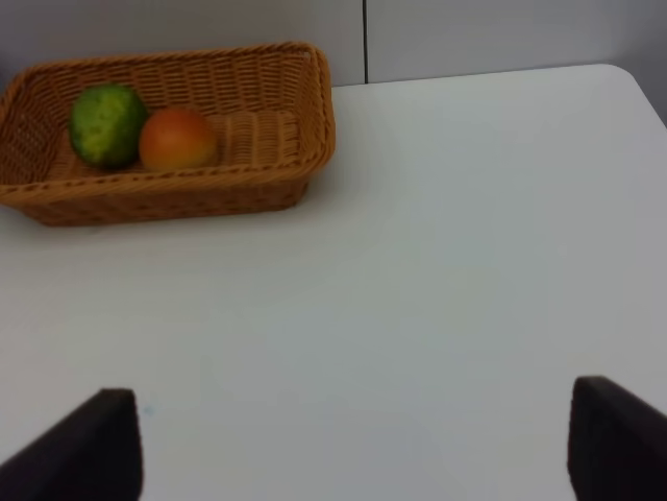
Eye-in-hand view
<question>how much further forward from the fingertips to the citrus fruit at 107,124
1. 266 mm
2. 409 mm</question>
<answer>2.</answer>
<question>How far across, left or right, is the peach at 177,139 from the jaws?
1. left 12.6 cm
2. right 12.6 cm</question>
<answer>1.</answer>
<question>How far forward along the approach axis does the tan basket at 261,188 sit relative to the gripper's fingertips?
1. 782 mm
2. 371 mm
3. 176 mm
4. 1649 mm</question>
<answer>2.</answer>
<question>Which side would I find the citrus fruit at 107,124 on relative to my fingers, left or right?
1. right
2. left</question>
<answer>2.</answer>
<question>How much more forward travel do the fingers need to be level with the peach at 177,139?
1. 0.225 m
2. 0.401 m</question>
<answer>2.</answer>
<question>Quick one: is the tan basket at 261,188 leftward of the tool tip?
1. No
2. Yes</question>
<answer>2.</answer>
